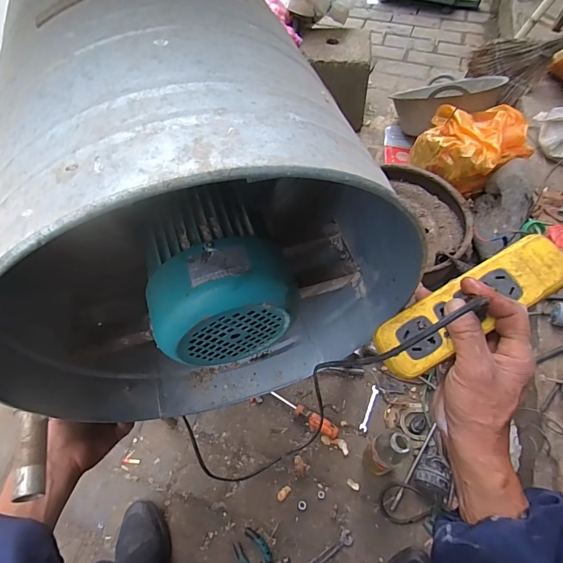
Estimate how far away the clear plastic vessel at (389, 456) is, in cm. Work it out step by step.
Edge pixels: (368, 470), (405, 434)
Physical span across the view ≈ 10.0 cm
Span in the image = √((405 - 368)² + (470 - 434)²) = 52 px
Focal length ≈ 380 px
Distance = focal length × physical span / span in the image = 380 × 10.0 / 52 = 73.1 cm
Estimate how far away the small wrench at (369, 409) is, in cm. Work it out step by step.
Edge pixels: (376, 386), (361, 433)
Physical span across the view ≈ 11.8 cm
Span in the image = √((376 - 361)² + (433 - 386)²) = 49 px
Distance = focal length × physical span / span in the image = 380 × 11.8 / 49 = 91.5 cm
